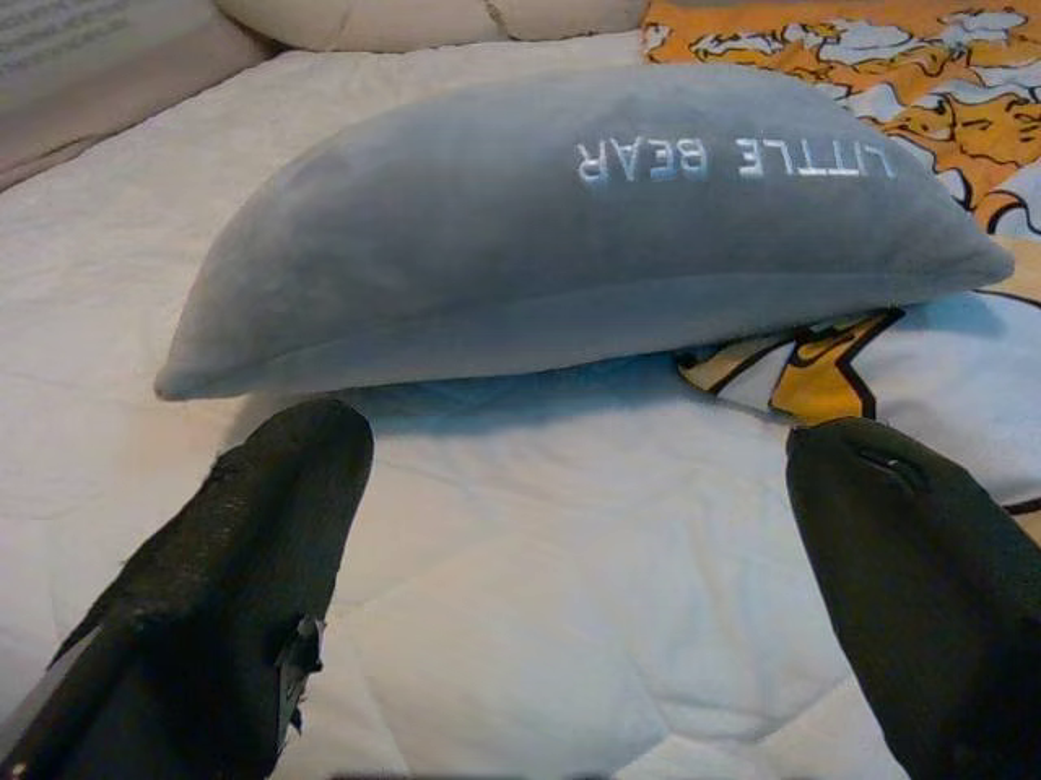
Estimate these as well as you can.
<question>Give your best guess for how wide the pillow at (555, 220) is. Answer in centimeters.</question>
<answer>16cm</answer>
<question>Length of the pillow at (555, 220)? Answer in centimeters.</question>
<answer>36cm</answer>
